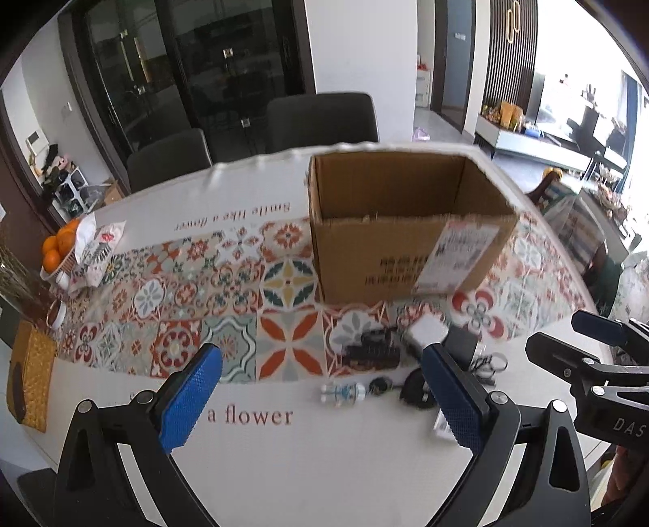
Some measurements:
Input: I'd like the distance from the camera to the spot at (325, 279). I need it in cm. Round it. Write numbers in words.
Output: twenty-nine centimetres
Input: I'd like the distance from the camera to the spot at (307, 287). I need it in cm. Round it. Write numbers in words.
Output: thirty-seven centimetres
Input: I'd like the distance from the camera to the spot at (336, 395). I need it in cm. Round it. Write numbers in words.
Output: twenty-six centimetres
